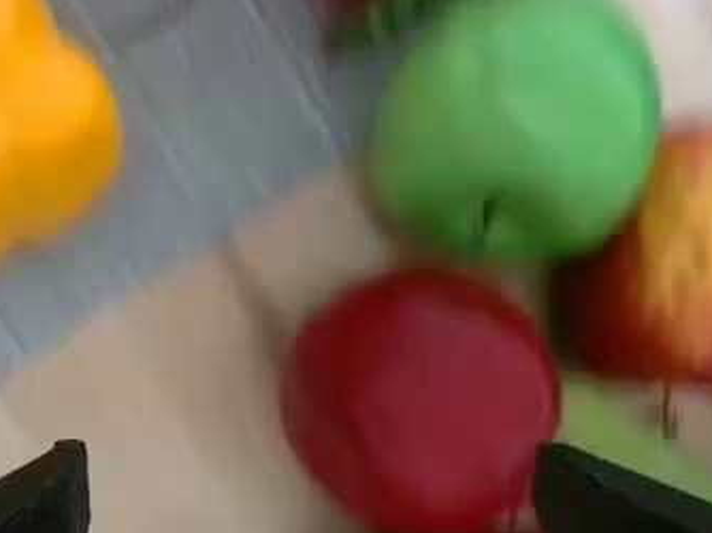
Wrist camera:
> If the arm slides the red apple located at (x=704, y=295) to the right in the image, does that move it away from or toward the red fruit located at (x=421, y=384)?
away from
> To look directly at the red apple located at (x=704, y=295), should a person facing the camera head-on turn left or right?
left
